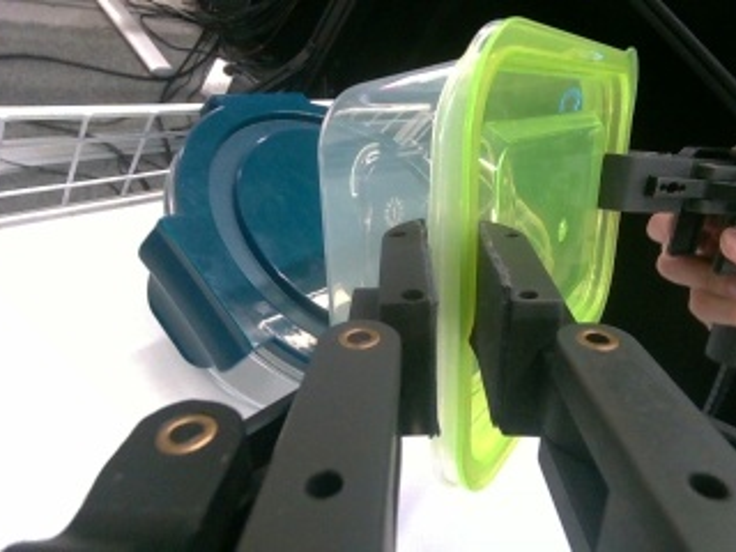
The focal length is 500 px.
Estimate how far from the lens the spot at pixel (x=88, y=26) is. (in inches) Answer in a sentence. From the viewpoint of this photo, the spot at pixel (x=88, y=26) is 63.6 inches away.
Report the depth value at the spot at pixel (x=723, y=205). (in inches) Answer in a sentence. The spot at pixel (x=723, y=205) appears at a camera distance of 7.5 inches.
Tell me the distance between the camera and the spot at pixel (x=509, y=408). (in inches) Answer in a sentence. The range from the camera to the spot at pixel (x=509, y=408) is 3.4 inches.
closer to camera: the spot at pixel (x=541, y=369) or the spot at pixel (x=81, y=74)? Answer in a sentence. For the spot at pixel (x=541, y=369) versus the spot at pixel (x=81, y=74), closer to the camera is the spot at pixel (x=541, y=369).
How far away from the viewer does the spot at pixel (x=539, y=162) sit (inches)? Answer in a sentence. In camera coordinates, the spot at pixel (x=539, y=162) has a depth of 7.4 inches.
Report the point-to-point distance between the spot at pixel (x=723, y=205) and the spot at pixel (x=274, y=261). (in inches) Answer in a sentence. A string stretched from the spot at pixel (x=723, y=205) to the spot at pixel (x=274, y=261) would measure 7.1 inches.
